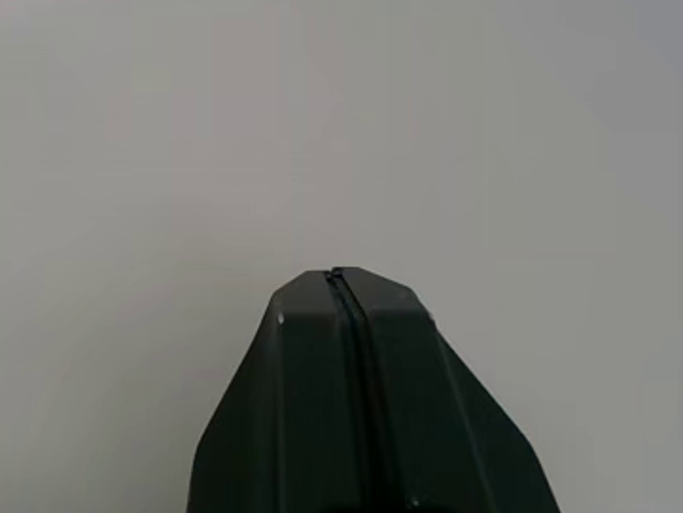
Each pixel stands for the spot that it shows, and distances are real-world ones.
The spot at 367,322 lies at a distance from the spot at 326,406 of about 1.1 centimeters.
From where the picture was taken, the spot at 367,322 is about 7.4 centimeters away.
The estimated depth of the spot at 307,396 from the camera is 6.6 centimeters.
